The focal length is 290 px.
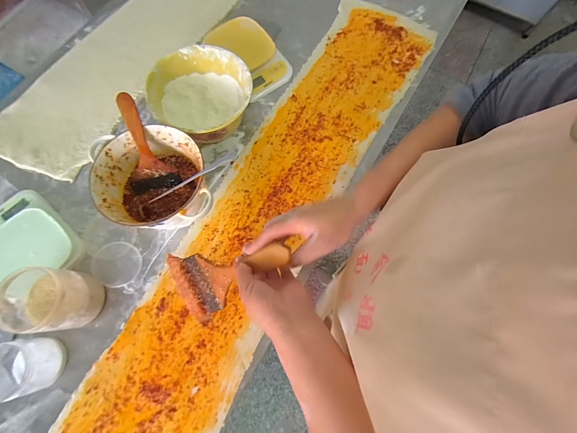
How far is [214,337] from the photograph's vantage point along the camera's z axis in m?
0.52

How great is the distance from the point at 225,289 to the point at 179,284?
8.1 cm

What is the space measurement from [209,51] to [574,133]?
0.63m

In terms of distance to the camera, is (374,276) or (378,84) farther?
(378,84)

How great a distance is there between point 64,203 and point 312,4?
77.9cm

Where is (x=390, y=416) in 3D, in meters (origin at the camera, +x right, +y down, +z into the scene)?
(0.067, 0.132, 0.192)

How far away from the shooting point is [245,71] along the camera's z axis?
0.59 meters

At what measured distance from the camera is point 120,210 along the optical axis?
0.55 m

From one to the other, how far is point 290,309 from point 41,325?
1.303ft

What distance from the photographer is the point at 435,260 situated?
0.20m

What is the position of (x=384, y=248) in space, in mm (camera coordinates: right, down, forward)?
(92, 31, 277)

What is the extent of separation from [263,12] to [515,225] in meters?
0.82

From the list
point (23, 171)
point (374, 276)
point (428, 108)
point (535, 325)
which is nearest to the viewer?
point (535, 325)

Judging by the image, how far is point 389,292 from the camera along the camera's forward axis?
228 millimetres

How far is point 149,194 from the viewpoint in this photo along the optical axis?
566 mm

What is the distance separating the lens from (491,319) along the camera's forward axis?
0.500 ft

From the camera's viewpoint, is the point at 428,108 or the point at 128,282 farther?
the point at 428,108

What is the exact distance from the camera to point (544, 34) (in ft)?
6.02

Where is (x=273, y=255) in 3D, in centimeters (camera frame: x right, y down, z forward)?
(-1.8, 4.9, 36.1)

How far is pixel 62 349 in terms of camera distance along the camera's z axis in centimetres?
51.7

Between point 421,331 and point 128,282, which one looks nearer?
point 421,331

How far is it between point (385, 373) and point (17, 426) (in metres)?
0.65

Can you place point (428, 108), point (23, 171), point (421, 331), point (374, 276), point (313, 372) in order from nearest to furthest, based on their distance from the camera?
point (421, 331) → point (374, 276) → point (313, 372) → point (23, 171) → point (428, 108)
